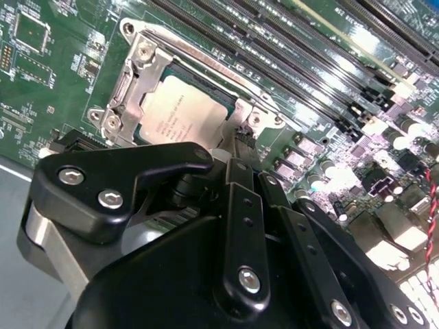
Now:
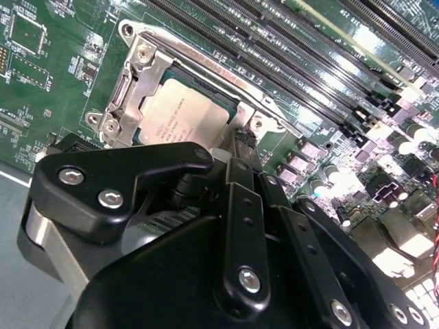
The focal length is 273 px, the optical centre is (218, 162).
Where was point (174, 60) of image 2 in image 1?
[174, 58]
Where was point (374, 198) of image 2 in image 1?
[370, 192]
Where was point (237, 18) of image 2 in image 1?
[235, 16]
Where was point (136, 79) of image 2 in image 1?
[137, 76]
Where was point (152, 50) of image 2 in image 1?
[152, 48]
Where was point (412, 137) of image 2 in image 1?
[406, 132]
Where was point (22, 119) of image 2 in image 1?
[26, 116]
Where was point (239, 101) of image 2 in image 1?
[237, 97]
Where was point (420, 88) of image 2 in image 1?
[414, 84]
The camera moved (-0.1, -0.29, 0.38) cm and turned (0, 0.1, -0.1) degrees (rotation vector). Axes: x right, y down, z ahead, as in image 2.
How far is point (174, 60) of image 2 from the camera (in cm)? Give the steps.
Same point in image 1: (174, 58)
Lens distortion: small
Without the rotation = (174, 58) rotated by (0, -0.1, 0.1) degrees = (174, 58)
Parallax in y = 58 - 60 = -2 px, too small to triangulate
Depth by eye ≈ 13.6 cm
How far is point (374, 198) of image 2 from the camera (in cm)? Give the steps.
Same point in image 1: (370, 192)
Lens distortion: small
Without the rotation = (370, 192) rotated by (0, -0.1, 0.1) degrees = (369, 192)
Parallax in y = 192 - 198 = -6 px, too small to triangulate
Depth by eye ≈ 15.9 cm
